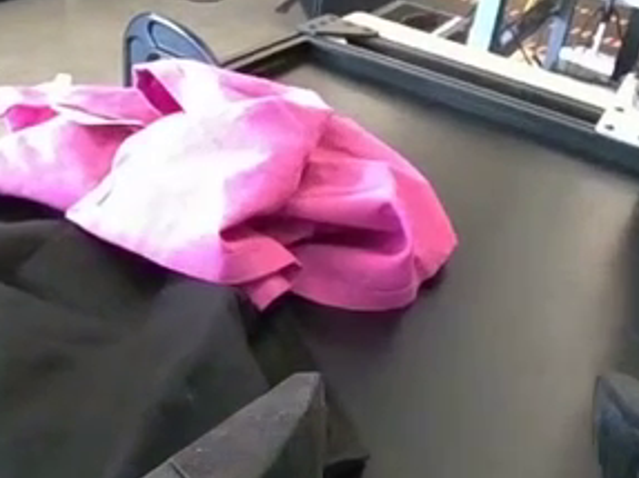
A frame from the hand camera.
**In terms of distance to the camera, which is greater: point column 368, row 325 or point column 312, row 454?**
Point column 368, row 325 is the more distant one.

**Report the depth value at point column 339, row 245. Measure in cm.**
38.2 cm or so.

**For this image, determine the depth of point column 628, row 87. Measure in cm.**
Maybe 67.9 cm.

**Camera-to-point column 459, row 387 range, in cm?**
The depth is 34.6 cm.

**Tell me how far into the scene point column 388, row 301 sits, measured from the camera. Measure in cm.**
I'd estimate 39.0 cm.

**Camera distance of point column 301, row 170, in cm?**
It's roughly 38.4 cm from the lens.

**Roughly how far is point column 628, row 87 from point column 312, row 454 in the actual scene, in cm?**
Around 68.3 cm, point to point.

